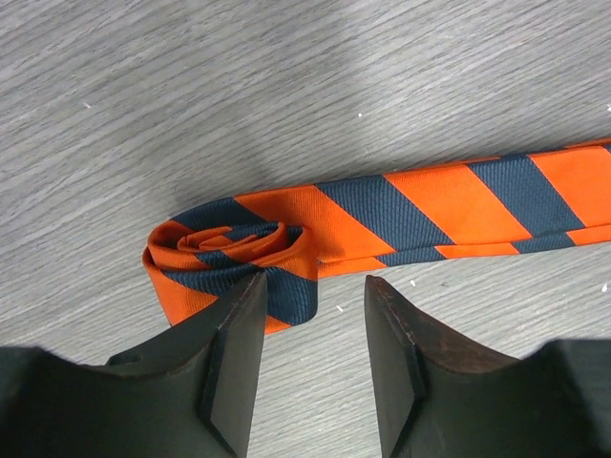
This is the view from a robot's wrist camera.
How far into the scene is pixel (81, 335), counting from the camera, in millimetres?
~186 mm.
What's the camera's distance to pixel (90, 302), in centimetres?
~17.9 cm.
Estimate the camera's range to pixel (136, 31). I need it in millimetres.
~138 mm.
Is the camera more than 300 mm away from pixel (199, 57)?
No.
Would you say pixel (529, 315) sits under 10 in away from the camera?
Yes.
